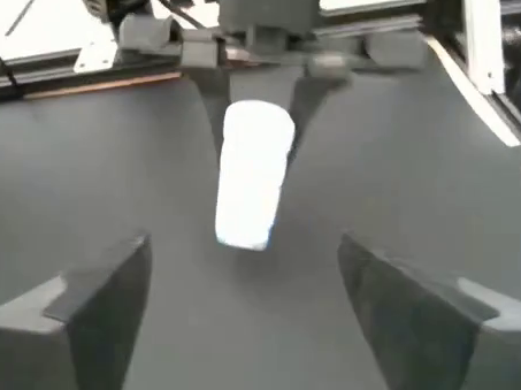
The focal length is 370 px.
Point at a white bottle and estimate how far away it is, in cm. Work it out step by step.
Pixel: (259, 120)
Endpoints: (248, 248), (262, 102)
Apparent size = sqrt((262 - 248)^2 + (248 - 102)^2) = 147 px
Physical size ≈ 9.4 cm
Depth = focal length * physical size / apparent size = 370 * 9.4 / 147 = 23.7 cm
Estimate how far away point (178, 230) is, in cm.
31.7
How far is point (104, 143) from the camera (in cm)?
40.5
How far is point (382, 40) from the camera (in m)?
0.206
